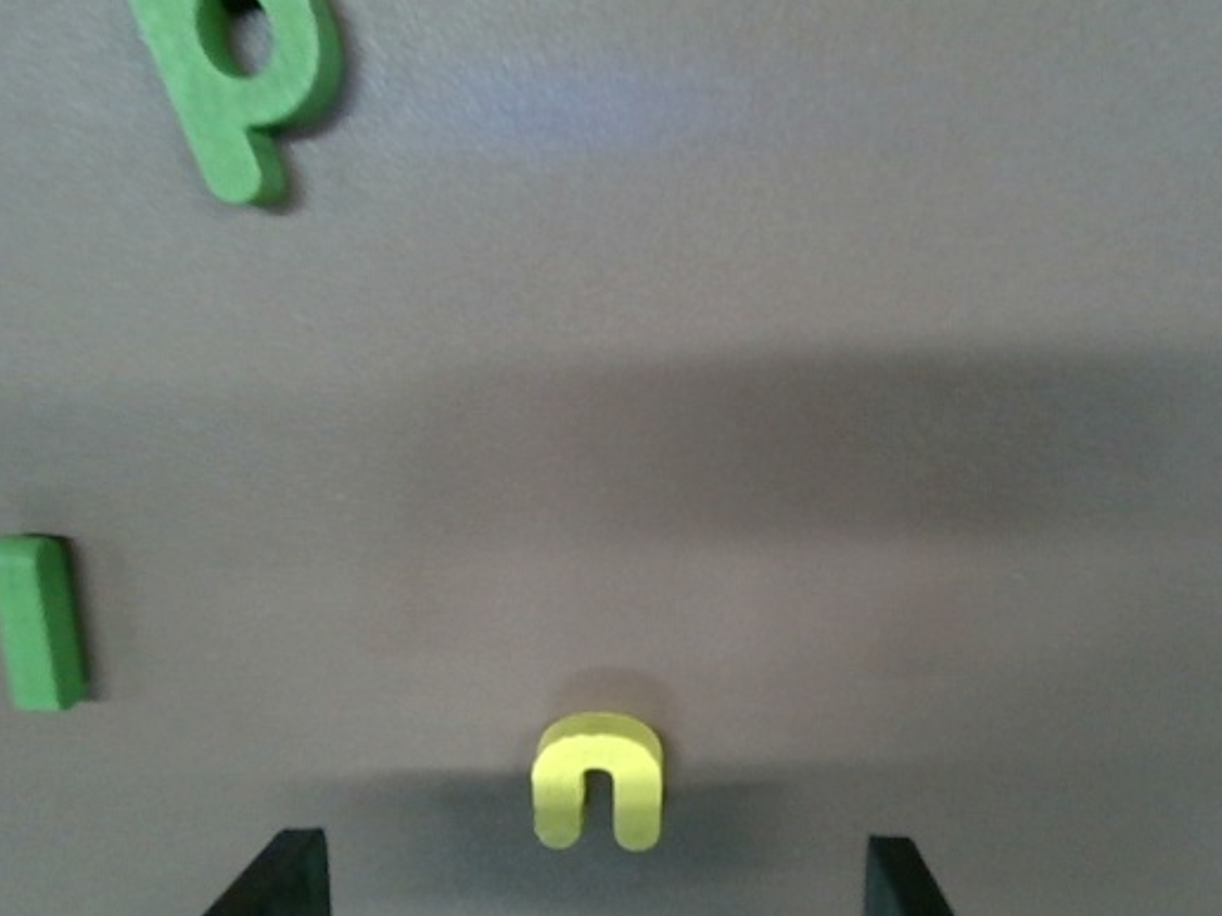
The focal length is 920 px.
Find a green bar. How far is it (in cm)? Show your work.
Position in the image: (29, 565)
Edge pixels: (25, 534), (48, 711)
Span in the image = √((48 − 25)² + (711 − 534)²) = 178 px
True span ≈ 3.2 cm
Distance = focal length × true span / span in the image = 920 × 3.2 / 178 = 16.5 cm
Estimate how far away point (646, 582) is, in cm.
15.8
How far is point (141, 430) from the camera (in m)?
0.153
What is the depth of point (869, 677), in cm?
16.2
